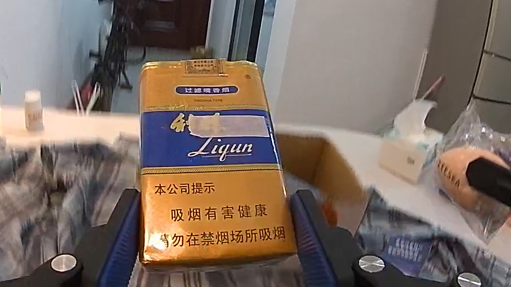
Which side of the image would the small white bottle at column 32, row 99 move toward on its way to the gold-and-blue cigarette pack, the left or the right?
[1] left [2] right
2
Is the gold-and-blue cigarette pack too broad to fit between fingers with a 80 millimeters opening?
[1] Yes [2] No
2
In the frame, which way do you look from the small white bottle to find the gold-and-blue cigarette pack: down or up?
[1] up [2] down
2
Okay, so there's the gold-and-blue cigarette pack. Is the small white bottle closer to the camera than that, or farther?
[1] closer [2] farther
2
